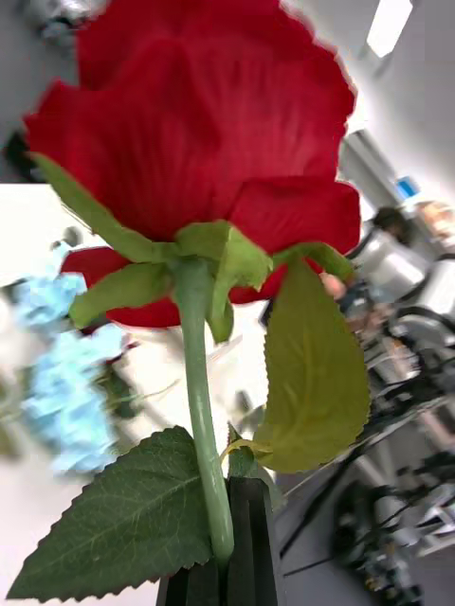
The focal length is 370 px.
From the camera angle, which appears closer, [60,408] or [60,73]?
[60,408]

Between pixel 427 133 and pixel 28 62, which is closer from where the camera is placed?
pixel 28 62

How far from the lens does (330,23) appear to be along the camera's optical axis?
4.78 m

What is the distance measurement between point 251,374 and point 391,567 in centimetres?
185.6

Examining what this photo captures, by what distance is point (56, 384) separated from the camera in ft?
1.36

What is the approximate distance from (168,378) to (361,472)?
8.521ft

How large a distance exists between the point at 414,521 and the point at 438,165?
4.71 m

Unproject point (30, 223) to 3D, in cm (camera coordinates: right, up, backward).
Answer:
(-33.7, 13.8, -63.9)

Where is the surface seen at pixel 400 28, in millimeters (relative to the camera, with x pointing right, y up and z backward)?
(1813, 2850, -3807)

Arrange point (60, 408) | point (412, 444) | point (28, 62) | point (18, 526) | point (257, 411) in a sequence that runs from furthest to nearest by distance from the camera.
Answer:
point (412, 444)
point (28, 62)
point (257, 411)
point (60, 408)
point (18, 526)

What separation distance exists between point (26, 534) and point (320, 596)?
192.1 cm

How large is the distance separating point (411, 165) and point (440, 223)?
0.93 metres

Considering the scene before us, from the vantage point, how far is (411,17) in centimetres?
356.6

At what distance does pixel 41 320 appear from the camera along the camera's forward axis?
1.688 feet

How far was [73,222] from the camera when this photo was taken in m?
0.74

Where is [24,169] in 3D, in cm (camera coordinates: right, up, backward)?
(-113.4, 75.9, -207.6)

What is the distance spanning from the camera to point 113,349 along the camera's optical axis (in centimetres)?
46.7

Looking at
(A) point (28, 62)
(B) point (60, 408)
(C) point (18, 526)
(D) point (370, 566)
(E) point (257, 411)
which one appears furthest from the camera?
(A) point (28, 62)

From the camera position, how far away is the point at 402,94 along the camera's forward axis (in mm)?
4736

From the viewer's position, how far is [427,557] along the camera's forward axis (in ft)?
8.92

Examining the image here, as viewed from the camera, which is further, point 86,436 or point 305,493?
point 305,493

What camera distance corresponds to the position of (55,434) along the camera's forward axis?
1.293 ft

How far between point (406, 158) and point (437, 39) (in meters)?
1.80
